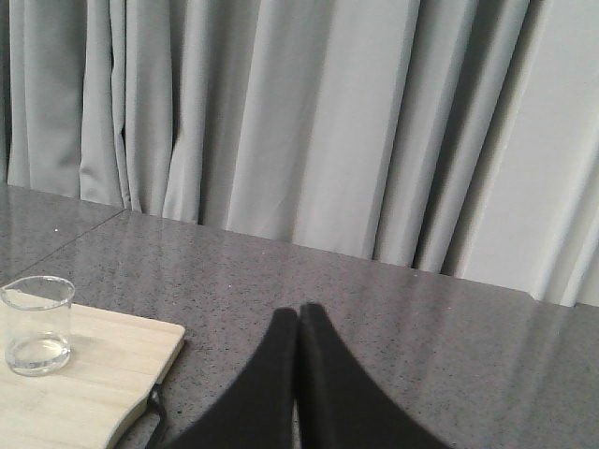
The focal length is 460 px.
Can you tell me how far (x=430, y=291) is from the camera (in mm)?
672

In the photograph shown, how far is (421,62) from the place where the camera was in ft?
2.170

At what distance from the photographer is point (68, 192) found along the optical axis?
77.0 centimetres

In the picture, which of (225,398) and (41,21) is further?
(41,21)

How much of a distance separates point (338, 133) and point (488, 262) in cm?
31.2

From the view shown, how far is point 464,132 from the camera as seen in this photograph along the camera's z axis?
686 mm

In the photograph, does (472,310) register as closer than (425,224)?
Yes

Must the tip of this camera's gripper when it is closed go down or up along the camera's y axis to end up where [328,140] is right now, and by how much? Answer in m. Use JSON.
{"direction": "up", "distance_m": 0.146}

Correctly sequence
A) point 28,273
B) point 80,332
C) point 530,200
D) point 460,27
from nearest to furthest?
point 80,332
point 28,273
point 460,27
point 530,200

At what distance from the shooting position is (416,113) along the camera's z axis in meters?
0.681

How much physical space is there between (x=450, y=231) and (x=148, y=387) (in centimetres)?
52.8

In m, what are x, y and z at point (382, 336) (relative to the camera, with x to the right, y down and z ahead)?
(0.091, 0.140, 0.526)

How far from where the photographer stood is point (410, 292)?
65.6 centimetres

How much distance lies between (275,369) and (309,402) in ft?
0.034

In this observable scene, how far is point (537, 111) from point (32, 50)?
2.431 ft

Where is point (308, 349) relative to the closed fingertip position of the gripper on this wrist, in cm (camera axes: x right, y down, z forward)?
(0.0, -0.5, -2.5)

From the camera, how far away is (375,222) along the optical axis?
73.0 cm

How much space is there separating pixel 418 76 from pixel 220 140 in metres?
0.318

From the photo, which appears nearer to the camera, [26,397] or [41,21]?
[26,397]

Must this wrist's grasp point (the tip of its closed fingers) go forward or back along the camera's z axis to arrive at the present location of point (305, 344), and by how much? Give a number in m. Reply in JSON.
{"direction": "back", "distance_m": 0.024}

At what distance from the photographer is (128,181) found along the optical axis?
74.1 centimetres

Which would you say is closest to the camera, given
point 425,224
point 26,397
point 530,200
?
point 26,397

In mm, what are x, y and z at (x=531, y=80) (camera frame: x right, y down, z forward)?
(316, -185, 640)

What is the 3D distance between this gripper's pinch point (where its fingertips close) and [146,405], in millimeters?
286

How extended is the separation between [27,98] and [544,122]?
77.0 cm

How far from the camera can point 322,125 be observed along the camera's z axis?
709mm

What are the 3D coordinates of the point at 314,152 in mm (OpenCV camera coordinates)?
(17, -97, 724)
